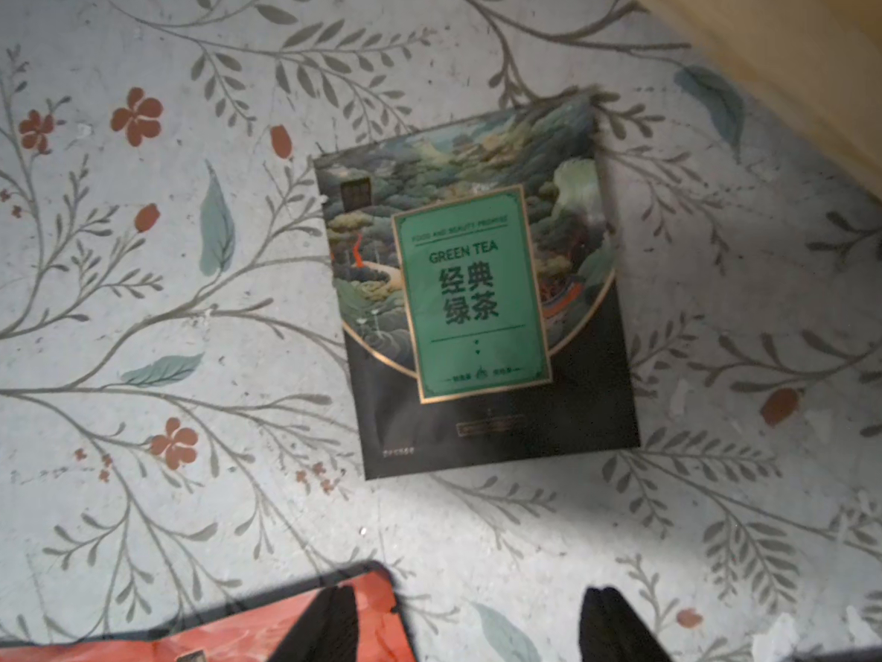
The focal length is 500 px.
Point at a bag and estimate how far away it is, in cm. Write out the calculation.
Pixel: (467, 220)
Edges: (341, 314), (614, 269)
Apparent span = √((614 - 341)² + (314 - 269)²) = 277 px
True span ≈ 8.0 cm
Distance = focal length · true span / apparent span = 500 · 8.0 / 277 = 14.4 cm
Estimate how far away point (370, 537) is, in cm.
15.1
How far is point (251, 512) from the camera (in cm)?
15.6
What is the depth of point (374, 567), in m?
0.152
